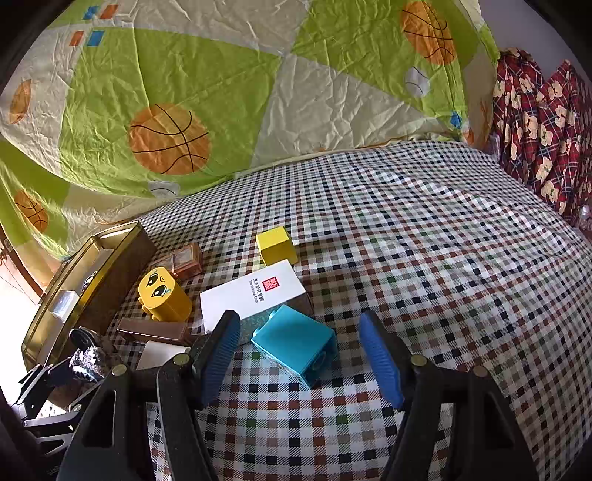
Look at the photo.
1. So how far away from us is the white card box at pixel (255,292) in this picture?
The white card box at pixel (255,292) lies at roughly 0.157 m from the camera.
2. Give me the direct distance from the yellow cube at pixel (276,244) to the white card box at pixel (255,292).
distance from the yellow cube at pixel (276,244) to the white card box at pixel (255,292) is roughly 0.050 m
3. Which is closest to the camera between the yellow cube at pixel (276,244) and the green basketball quilt at pixel (222,93)?
Looking at the yellow cube at pixel (276,244) and the green basketball quilt at pixel (222,93), what sits nearer the lens is the yellow cube.
4. Estimate the distance that separates the green basketball quilt at pixel (222,93) and the brown comb at pixel (155,329).
distance from the green basketball quilt at pixel (222,93) to the brown comb at pixel (155,329) is roughly 0.356 m
5. How far does the camera sit from the yellow face brick at pixel (163,292)?
The estimated depth of the yellow face brick at pixel (163,292) from the camera is 0.170 m.
